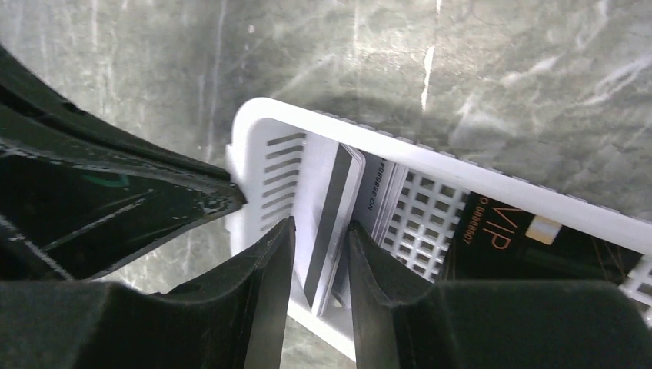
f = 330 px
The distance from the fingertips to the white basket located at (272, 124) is 50mm.
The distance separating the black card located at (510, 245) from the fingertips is 77mm.
